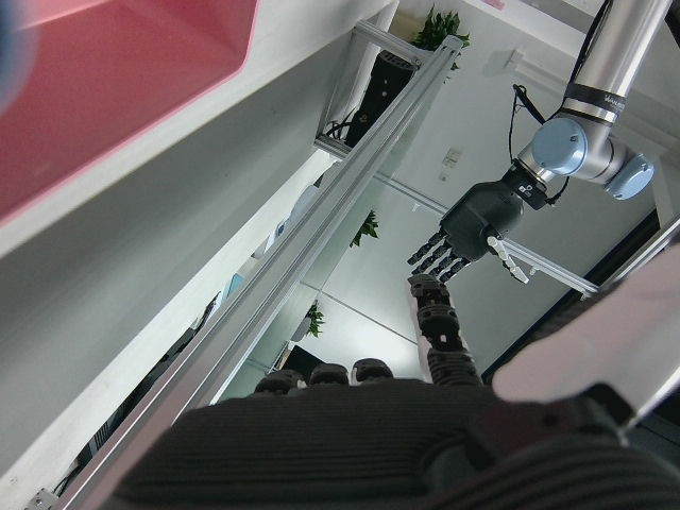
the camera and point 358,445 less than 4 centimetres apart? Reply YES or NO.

NO

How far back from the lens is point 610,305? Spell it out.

Six centimetres

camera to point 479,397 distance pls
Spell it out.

Six centimetres

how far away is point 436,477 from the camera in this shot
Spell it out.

Five centimetres

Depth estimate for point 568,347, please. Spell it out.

Six centimetres

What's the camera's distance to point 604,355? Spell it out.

Six centimetres

